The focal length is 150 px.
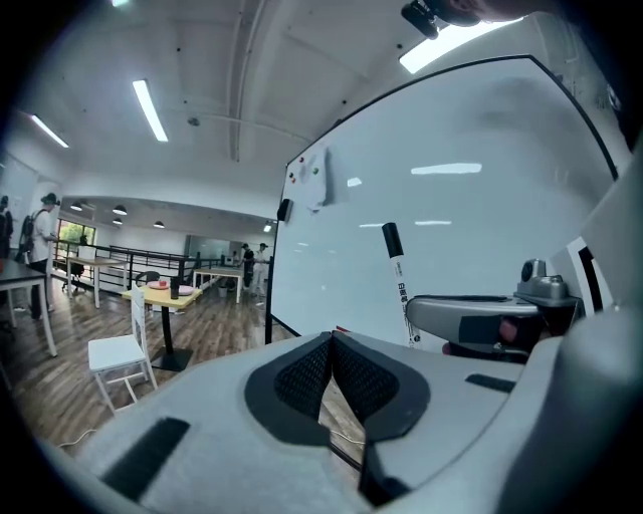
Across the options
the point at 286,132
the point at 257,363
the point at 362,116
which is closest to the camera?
the point at 257,363

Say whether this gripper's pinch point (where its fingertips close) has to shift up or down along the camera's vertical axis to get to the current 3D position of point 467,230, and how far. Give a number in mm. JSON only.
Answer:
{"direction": "up", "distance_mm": 103}

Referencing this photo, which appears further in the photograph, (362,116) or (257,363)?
(362,116)

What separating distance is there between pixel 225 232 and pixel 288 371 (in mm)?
5388

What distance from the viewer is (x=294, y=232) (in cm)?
66.9

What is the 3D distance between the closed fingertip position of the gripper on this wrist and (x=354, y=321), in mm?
320

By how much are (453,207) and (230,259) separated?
18.153 ft

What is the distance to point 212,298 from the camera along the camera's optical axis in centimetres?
322.7

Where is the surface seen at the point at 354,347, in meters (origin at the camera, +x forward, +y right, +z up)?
(0.080, 0.015, -0.053)

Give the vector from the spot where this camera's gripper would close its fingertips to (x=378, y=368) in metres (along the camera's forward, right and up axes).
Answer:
(-0.050, 0.016, 0.001)

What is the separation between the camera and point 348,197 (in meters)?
0.457

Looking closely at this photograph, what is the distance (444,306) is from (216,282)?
6024 mm

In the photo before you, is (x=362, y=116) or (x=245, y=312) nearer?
(x=362, y=116)

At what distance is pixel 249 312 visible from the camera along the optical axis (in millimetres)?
2833

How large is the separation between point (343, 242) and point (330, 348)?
376 millimetres

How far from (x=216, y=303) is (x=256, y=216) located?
220.0cm

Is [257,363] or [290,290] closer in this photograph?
[257,363]

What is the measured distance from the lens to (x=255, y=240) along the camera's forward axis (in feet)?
15.792

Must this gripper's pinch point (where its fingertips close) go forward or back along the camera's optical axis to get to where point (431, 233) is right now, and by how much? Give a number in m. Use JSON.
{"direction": "forward", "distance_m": 0.168}

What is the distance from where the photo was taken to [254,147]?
8.157ft

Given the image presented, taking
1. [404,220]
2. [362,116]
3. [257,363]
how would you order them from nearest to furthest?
[257,363] → [404,220] → [362,116]

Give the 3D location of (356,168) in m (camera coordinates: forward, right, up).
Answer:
(0.442, 0.091, 0.283)

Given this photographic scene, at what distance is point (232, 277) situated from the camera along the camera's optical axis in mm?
4316

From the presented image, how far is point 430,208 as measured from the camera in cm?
28.1

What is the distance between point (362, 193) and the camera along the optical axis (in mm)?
418

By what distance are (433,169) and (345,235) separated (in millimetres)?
289

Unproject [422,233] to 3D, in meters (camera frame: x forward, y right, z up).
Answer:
(0.292, 0.201, 0.049)
